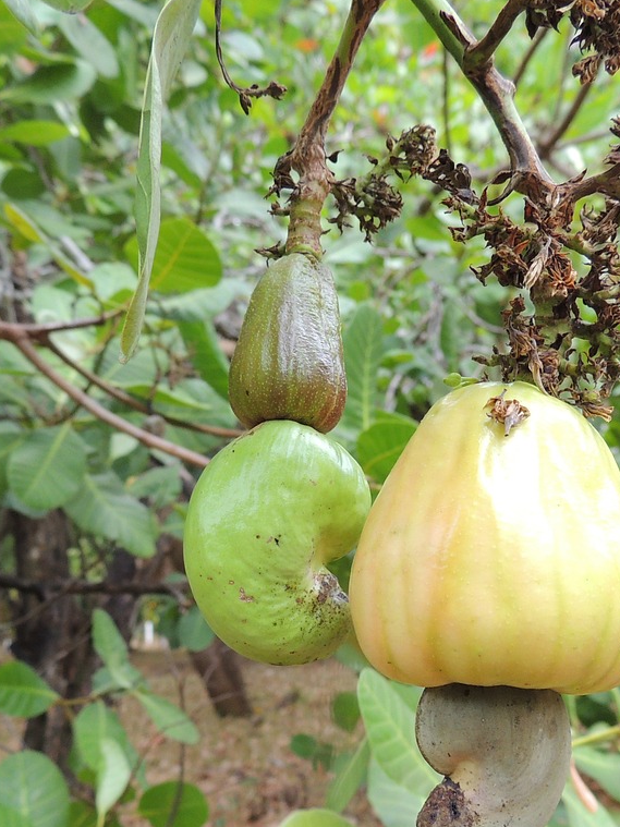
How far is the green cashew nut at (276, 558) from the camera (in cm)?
15.2
